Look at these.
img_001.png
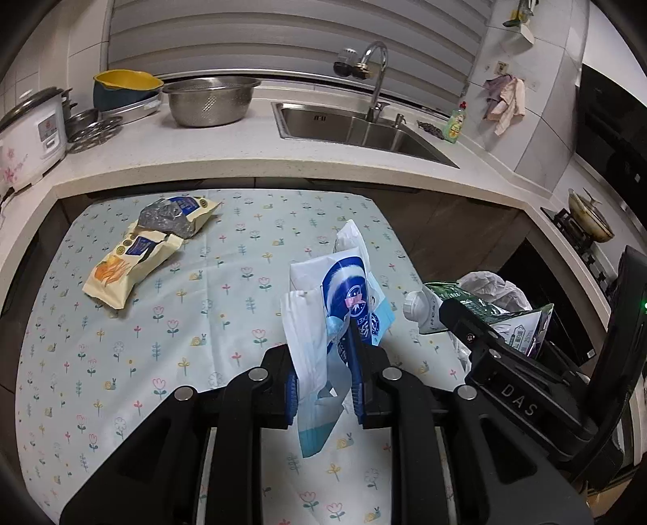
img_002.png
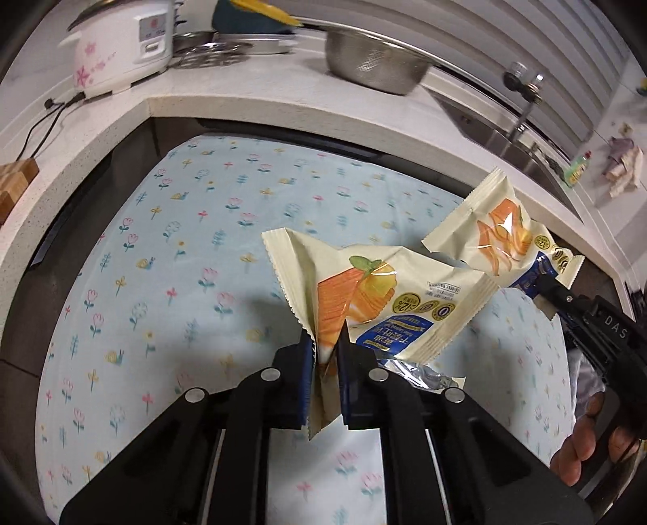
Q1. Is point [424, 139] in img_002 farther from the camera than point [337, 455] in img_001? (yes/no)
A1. yes

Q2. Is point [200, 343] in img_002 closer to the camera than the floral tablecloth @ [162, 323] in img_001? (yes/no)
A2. yes

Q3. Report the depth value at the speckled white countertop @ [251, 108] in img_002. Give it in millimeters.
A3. 292 mm

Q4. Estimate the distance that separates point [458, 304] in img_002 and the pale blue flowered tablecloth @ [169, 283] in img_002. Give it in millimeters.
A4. 228 mm

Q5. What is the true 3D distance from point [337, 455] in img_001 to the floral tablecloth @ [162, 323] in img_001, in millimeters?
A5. 249 mm

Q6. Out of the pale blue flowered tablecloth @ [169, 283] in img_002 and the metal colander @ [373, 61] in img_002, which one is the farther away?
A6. the metal colander

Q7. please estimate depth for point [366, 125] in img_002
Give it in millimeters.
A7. 303 mm

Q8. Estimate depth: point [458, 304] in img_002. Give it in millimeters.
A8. 129 mm

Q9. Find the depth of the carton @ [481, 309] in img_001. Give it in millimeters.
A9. 163 mm

